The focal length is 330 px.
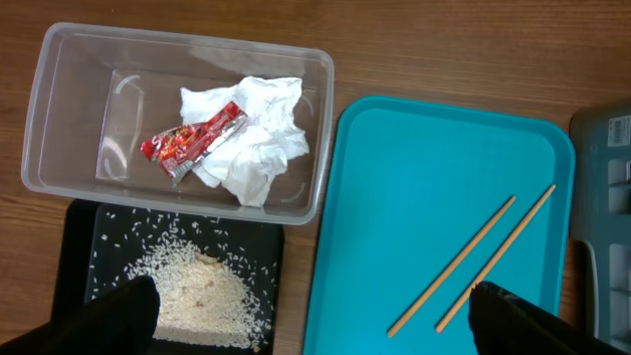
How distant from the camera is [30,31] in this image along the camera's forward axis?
18.07 inches

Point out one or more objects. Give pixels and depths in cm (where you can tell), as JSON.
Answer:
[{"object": "red wrapper", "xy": [192, 141], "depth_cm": 40.4}, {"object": "clear tub", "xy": [62, 108]}, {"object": "black tray", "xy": [79, 259], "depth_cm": 41.6}]

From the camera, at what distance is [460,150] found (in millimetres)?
428

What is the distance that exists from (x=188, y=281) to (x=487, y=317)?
16.14 inches

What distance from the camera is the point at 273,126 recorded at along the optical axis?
0.418 meters

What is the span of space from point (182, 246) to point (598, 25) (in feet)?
2.071

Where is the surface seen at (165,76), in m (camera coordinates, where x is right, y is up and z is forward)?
(-0.205, 0.137, 0.444)

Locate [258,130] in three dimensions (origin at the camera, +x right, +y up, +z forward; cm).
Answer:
(-7.2, 6.0, 41.5)

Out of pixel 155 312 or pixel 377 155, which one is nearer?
pixel 155 312

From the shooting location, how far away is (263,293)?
1.374 ft

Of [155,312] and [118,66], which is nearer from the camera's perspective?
[155,312]

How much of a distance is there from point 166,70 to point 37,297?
347mm

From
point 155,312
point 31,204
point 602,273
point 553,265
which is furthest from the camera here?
point 31,204

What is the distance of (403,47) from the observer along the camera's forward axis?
1.451ft

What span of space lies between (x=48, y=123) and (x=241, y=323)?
12.81 inches

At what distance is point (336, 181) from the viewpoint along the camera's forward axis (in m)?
0.425

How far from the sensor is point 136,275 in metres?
0.426

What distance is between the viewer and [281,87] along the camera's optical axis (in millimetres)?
413
